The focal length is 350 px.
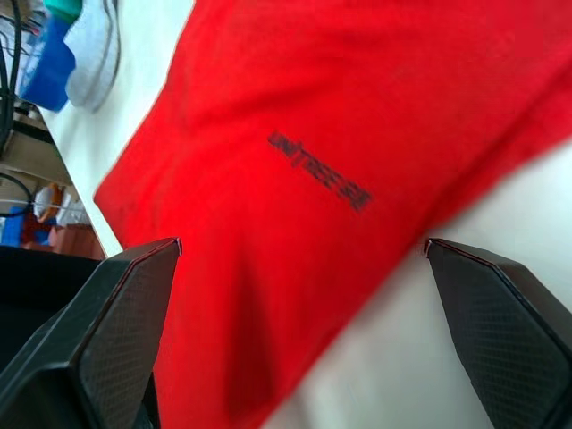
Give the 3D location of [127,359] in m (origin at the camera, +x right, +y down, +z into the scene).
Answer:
(-0.030, 0.029, 0.066)

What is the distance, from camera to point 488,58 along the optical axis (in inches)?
3.52

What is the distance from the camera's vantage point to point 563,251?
0.263 feet

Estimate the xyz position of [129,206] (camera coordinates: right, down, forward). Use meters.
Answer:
(-0.101, -0.004, 0.225)

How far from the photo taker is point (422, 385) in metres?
0.091

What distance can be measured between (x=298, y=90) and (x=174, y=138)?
0.097 m

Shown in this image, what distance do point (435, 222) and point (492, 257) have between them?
0.073 ft

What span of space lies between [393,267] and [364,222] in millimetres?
15

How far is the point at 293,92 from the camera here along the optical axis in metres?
0.134

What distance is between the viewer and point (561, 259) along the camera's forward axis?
8.0 cm

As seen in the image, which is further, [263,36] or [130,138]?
[130,138]

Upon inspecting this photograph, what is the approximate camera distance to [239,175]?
0.477 ft

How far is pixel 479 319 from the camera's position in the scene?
74 millimetres

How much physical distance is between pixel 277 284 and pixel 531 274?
7.2cm

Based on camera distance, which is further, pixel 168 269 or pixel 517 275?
pixel 168 269

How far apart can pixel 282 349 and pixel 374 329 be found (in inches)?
1.23

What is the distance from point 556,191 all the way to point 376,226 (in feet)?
0.146

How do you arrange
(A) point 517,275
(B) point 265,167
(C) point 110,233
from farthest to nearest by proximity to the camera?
(C) point 110,233, (B) point 265,167, (A) point 517,275

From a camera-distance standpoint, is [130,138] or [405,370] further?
[130,138]

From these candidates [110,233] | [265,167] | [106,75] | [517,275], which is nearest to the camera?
[517,275]

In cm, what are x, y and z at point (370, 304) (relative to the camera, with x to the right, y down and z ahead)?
(2.6, 2.7, 10.2)

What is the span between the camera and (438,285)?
9.1 centimetres

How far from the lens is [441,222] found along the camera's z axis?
0.314 feet
